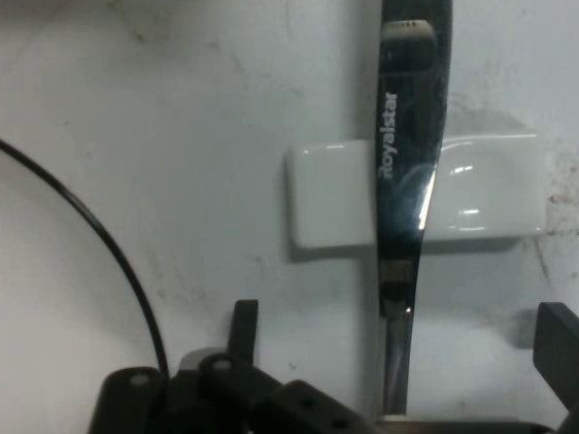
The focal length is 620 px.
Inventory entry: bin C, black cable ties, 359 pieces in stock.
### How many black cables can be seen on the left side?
There is one black cable on the left.

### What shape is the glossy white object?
It looks like a rectangular block with rounded corners.

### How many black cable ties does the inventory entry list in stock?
359 pieces

### How far away from the viewer does the spot at (409,195) sit?
6.9 inches.

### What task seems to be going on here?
A robot or hand-held gripper seems to be reaching towards a long black item lying across a white object, perhaps to pick it up.

